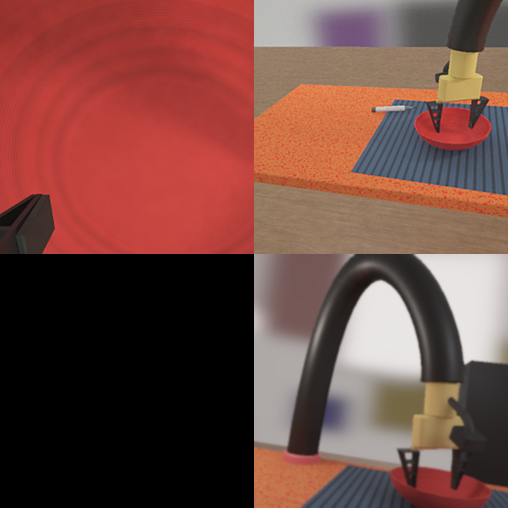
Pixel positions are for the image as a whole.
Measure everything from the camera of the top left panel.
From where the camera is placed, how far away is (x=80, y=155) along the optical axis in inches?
5.46

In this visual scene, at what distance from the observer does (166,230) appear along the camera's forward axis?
0.145m

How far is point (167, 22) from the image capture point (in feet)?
0.353

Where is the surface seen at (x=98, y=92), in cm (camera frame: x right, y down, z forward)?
(-0.9, -1.1, 12.7)

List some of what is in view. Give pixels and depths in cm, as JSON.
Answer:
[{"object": "bowl", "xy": [183, 106], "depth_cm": 12.2}]

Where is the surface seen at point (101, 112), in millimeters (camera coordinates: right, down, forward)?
(-9, -5, 130)

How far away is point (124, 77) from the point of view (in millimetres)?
122

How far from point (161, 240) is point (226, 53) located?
0.079m

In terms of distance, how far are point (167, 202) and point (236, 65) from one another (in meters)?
0.058

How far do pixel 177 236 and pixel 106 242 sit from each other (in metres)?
0.029

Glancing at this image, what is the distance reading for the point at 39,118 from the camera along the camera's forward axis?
134 millimetres

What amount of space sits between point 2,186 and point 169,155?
62 mm

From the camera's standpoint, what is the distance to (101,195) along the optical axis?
14.4cm

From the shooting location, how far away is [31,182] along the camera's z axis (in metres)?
0.146

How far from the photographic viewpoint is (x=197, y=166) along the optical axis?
13.1cm
